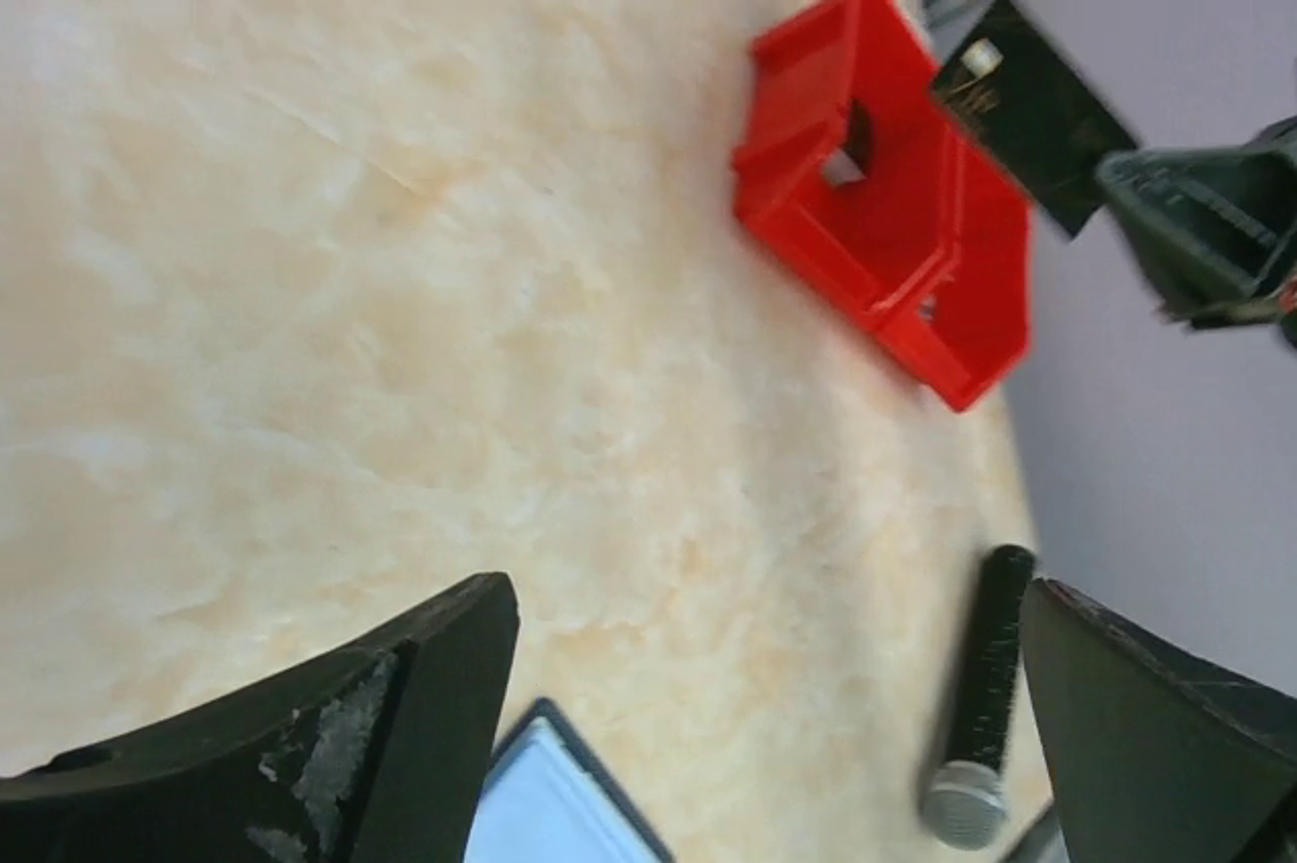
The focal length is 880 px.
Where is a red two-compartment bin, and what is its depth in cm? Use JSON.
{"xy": [907, 243], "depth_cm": 54.7}
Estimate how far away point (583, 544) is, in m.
0.386
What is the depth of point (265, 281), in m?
0.297
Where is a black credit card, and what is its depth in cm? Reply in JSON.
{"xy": [1019, 100], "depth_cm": 33.5}
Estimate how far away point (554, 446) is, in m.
0.381
